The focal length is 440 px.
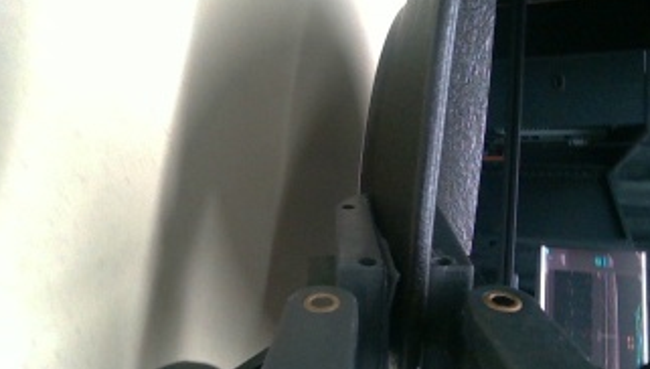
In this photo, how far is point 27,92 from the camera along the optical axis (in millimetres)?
79

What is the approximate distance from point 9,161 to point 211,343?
0.073 metres

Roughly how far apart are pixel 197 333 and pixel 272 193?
2.08 inches

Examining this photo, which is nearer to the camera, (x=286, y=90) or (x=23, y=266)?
(x=23, y=266)

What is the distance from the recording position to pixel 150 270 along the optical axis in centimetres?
10.5

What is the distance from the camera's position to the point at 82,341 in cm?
8.9

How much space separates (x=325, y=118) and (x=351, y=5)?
6.2 centimetres

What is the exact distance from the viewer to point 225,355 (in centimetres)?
13.3

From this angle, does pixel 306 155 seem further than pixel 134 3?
Yes

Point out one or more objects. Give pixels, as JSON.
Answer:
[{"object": "plate", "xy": [444, 114]}]

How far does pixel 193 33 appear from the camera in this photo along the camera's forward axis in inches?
4.54

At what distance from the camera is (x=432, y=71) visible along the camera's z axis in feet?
0.259

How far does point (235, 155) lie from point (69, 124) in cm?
5.3

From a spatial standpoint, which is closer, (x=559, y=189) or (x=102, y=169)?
(x=102, y=169)

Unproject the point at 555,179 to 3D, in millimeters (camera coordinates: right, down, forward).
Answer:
(869, -19, 1614)

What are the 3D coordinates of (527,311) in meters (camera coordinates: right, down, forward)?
(0.032, 0.020, 0.067)

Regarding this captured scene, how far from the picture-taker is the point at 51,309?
0.274ft

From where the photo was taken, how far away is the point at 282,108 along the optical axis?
0.518ft
